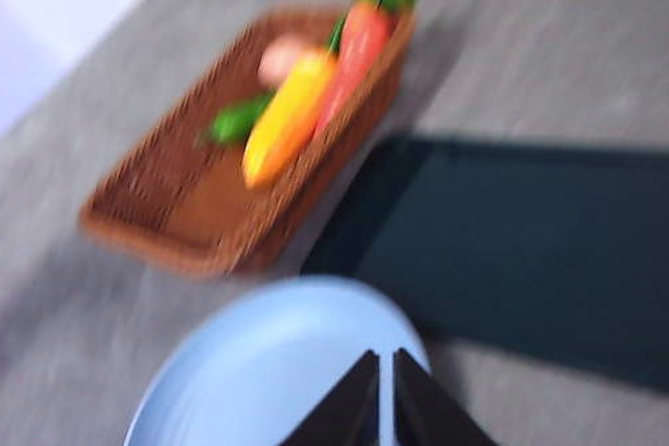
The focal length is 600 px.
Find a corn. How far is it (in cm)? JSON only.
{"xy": [289, 116], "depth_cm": 48.1}
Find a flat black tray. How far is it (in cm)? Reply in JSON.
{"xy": [546, 251], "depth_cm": 37.2}
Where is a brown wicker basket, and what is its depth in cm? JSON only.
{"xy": [174, 204], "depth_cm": 53.1}
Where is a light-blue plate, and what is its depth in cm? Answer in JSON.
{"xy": [246, 405], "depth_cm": 38.6}
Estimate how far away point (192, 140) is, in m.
0.543
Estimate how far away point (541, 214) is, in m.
0.391
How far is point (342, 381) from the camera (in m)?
0.104
